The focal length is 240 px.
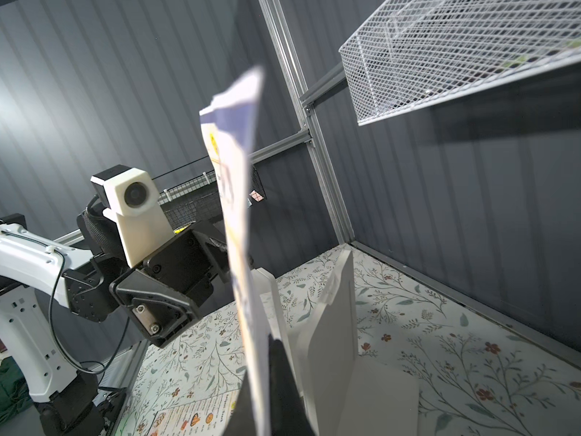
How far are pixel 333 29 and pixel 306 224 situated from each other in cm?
51.1

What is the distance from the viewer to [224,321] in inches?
27.32

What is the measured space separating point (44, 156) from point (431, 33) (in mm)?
879

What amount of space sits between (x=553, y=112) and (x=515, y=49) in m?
0.147

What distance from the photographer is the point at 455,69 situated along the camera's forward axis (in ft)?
0.812

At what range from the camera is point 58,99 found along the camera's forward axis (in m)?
0.595

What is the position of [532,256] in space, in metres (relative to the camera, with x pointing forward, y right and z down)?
(0.381, 0.345, 0.051)

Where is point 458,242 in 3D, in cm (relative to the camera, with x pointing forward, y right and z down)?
(49.0, 31.4, 4.2)

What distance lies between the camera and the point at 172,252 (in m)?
0.225

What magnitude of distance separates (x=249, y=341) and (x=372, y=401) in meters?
0.394

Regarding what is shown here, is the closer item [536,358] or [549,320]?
[536,358]

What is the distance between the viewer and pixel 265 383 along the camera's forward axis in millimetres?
69

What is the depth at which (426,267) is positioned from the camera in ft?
1.960

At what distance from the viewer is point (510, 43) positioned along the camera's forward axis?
8.14 inches

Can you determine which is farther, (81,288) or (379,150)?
(379,150)

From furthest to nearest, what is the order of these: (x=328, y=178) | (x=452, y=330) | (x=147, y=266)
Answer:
(x=328, y=178) → (x=452, y=330) → (x=147, y=266)

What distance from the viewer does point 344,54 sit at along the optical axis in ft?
1.184
